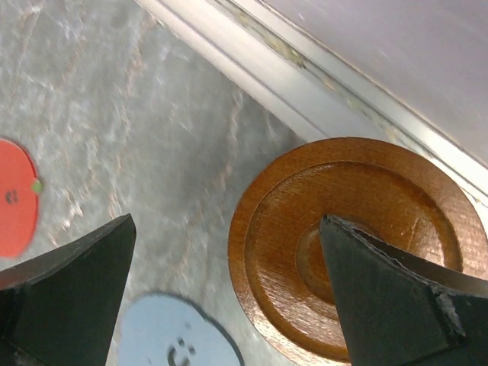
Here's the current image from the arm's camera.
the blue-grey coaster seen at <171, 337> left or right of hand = left
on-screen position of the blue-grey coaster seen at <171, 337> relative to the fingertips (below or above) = below
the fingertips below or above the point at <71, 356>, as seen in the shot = above
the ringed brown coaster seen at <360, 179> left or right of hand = right
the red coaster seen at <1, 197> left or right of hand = left
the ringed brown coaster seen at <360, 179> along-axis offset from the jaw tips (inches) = 0.4
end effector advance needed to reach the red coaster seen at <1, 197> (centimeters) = 6.0
